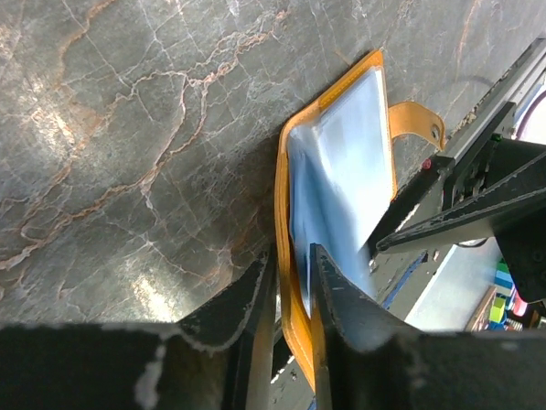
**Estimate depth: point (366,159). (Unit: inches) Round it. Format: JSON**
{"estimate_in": 9}

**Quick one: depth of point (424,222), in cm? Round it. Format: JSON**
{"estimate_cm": 17}

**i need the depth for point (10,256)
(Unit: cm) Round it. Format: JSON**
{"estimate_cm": 11}

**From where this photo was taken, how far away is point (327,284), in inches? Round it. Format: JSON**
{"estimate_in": 4}

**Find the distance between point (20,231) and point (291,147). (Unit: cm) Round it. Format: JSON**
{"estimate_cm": 11}

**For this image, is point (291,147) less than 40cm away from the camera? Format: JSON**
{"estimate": true}

